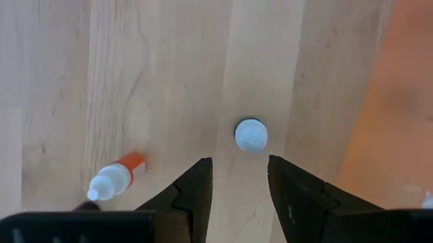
Q1. Not the length, the width: how wide is the tiny white-topped bottle located at x=250, y=136 in inches? Return JSON.
A1. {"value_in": 0.8}

Q2. What's the distance from my viewpoint to the orange bottle located at x=115, y=178 in inches? Return JSON.
A2. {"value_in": 4.7}

Q3. Depth of the tiny white-topped bottle located at x=250, y=136 from the viewer in inches? Return JSON.
A3. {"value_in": 5.1}

